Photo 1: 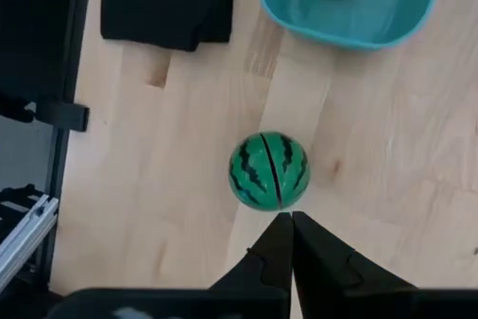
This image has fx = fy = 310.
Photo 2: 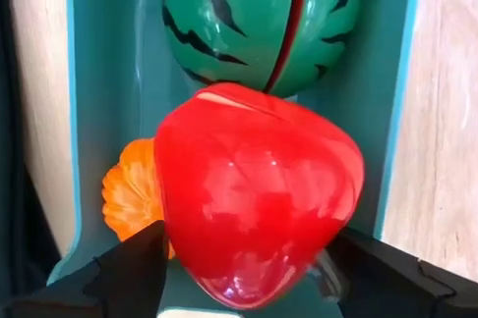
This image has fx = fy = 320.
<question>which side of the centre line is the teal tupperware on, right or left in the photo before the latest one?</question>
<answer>right</answer>
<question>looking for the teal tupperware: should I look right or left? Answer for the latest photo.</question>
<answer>left</answer>
